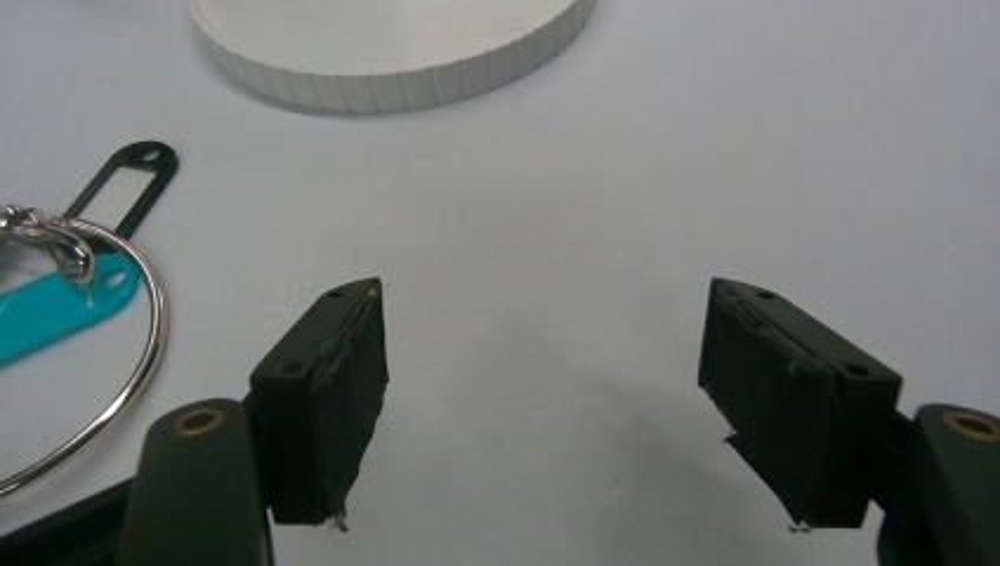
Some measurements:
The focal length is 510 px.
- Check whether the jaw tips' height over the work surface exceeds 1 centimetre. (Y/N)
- Y.
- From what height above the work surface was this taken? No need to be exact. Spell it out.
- Twelve centimetres.
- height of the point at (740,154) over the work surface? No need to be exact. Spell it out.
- Zero centimetres.
